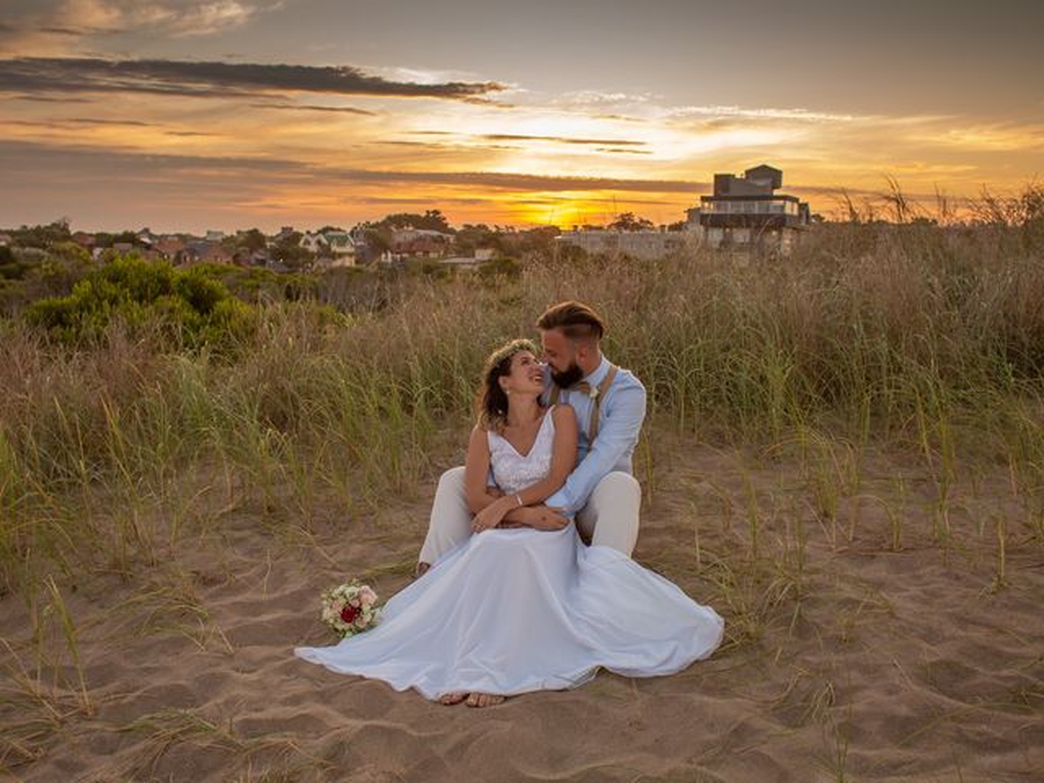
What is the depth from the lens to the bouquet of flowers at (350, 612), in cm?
425.0
